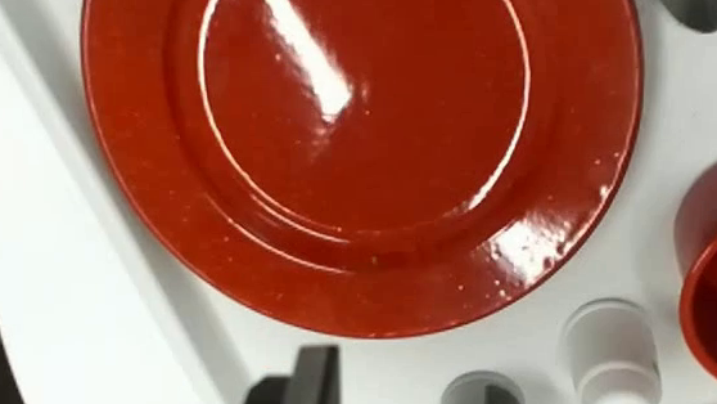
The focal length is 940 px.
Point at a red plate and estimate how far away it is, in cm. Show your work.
Pixel: (365, 45)
Endpoints: (84, 73), (640, 73)
Size in pixels = 640 - 84 = 556 px
Real size ≈ 25.9 cm
Depth = focal length × real size / size in pixels = 940 × 25.9 / 556 = 43.8 cm
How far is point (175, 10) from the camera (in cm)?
44.0
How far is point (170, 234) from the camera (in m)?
0.48
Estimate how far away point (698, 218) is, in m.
0.41
